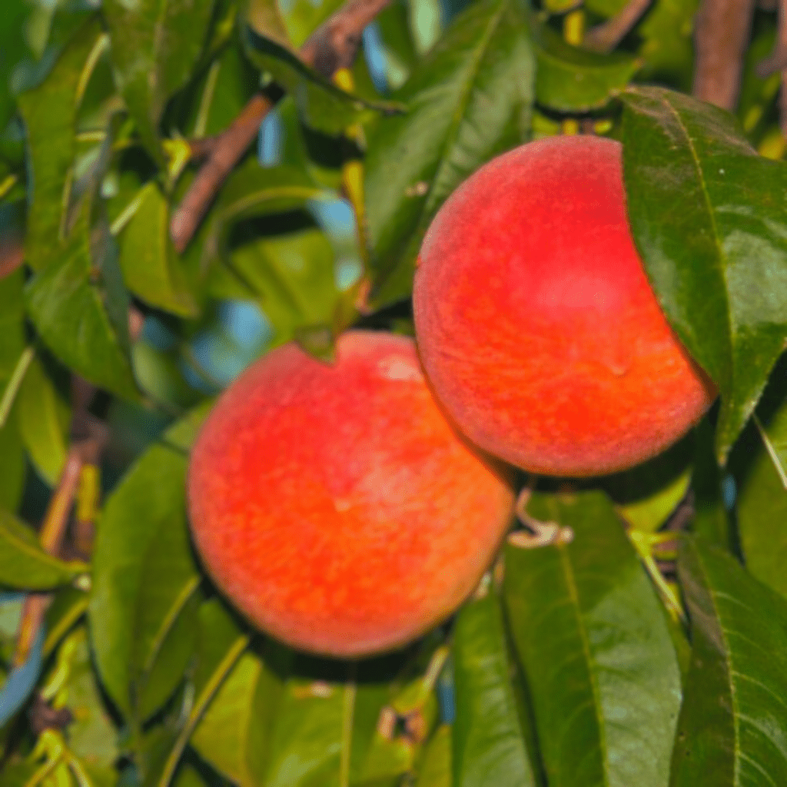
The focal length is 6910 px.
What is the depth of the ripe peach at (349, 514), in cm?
153.4
